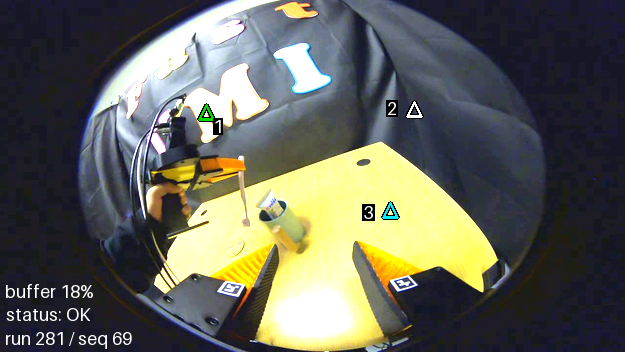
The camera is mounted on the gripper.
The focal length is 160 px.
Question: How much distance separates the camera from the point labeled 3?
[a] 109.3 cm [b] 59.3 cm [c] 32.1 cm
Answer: [c]

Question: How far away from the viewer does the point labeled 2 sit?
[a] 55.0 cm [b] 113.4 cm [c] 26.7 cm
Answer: [a]

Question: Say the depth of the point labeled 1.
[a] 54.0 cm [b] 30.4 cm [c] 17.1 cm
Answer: [a]

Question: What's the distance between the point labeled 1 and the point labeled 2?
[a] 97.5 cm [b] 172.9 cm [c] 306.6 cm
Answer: [a]

